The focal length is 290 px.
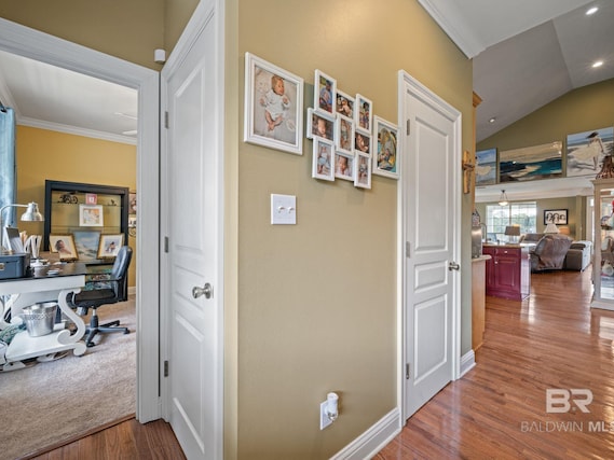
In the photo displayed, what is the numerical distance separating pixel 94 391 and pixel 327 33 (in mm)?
2715

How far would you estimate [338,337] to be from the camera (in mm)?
1373

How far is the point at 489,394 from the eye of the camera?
204 cm

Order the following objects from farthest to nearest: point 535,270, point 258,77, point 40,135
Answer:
point 535,270 > point 40,135 > point 258,77

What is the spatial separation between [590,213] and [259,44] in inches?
510

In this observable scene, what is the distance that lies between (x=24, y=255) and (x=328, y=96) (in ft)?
9.20

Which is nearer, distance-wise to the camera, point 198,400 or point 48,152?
point 198,400

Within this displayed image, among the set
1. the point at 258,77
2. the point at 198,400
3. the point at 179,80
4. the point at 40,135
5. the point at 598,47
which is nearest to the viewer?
the point at 258,77

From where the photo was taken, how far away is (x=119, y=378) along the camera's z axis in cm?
225

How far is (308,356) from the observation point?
126 centimetres

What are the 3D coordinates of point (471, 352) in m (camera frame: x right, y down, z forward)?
(1.40, 1.05, 2.45)

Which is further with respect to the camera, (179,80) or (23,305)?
(23,305)

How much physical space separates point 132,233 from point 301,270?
4700mm

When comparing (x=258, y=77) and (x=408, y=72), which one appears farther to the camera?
(x=408, y=72)

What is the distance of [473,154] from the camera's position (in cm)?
254

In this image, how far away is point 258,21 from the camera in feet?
3.62

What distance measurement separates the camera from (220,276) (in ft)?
3.60

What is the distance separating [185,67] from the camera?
4.94ft

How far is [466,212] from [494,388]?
1343 millimetres

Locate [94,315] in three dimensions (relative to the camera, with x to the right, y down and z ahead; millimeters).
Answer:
(-2242, 901, 3068)

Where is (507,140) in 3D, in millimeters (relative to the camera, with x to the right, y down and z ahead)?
(6268, -2792, 8994)

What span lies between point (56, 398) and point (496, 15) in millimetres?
4104

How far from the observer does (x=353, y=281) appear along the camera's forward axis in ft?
4.74
